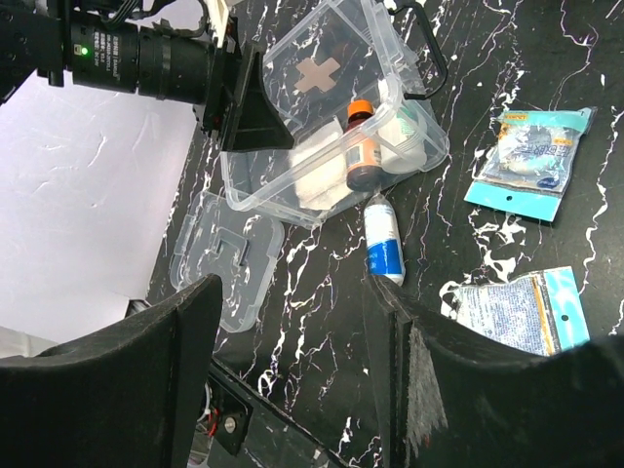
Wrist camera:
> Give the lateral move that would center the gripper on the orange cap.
0.065 metres right.
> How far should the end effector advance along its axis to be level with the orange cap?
0.308 metres.
